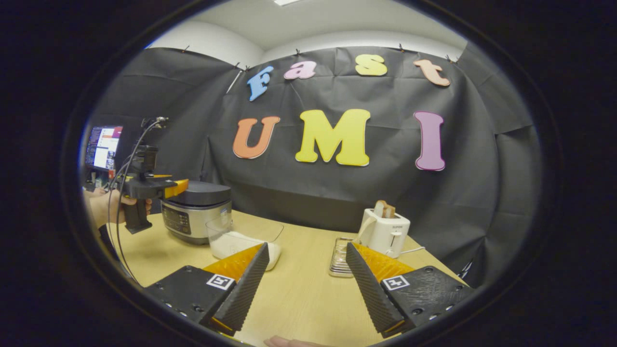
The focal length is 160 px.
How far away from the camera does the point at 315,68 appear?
2.394ft

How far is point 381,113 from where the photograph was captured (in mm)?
624

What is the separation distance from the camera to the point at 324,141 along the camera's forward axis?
2.352 ft

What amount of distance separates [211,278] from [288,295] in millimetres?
274

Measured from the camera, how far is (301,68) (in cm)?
75.9

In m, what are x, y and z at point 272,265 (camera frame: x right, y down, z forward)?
(-0.086, 0.225, 0.354)

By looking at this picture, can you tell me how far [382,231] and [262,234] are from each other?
1.452ft

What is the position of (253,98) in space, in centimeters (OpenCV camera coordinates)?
(-34.5, -67.0, 84.7)

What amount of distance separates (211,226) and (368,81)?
1020 millimetres

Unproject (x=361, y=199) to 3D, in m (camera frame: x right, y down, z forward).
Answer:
(0.244, 0.055, 0.664)

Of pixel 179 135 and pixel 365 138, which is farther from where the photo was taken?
pixel 179 135

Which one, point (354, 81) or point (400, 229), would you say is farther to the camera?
point (354, 81)

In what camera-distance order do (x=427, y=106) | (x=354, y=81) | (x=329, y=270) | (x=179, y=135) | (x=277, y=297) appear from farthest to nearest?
(x=179, y=135) → (x=354, y=81) → (x=427, y=106) → (x=329, y=270) → (x=277, y=297)

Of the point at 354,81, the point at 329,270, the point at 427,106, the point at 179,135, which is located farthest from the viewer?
the point at 179,135

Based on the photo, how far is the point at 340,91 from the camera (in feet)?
2.260

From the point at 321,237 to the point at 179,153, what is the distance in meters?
1.206

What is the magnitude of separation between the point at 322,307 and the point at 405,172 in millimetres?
644

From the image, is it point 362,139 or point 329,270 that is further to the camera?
point 362,139

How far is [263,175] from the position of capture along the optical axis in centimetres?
80.4

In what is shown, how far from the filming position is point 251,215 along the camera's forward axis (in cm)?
82.5

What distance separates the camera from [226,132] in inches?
34.26

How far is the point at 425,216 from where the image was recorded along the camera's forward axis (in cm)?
56.8

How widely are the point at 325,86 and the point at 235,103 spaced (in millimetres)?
619
